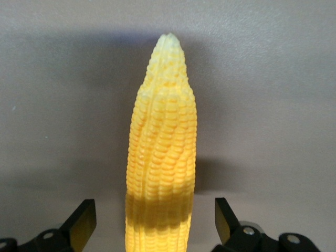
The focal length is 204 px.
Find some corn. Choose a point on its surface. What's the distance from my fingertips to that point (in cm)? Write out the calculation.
Where the fingertips would meet: pixel (155, 200), depth ≈ 16.4 cm
Corn: pixel (162, 141), depth ≈ 11.2 cm
Ahead = object depth - fingertip depth = 11.2 - 16.4 = -5.2 cm
Right of the fingertips ≈ 0.7 cm
Down from the fingertips ≈ -5.1 cm
Straight-line distance = √(ahead² + right² + down²) = √((-5.2)² + 0.7² + (-5.1)²) = 7.3 cm
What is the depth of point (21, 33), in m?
0.132
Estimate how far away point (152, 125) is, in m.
0.112
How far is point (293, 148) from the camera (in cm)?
15.4
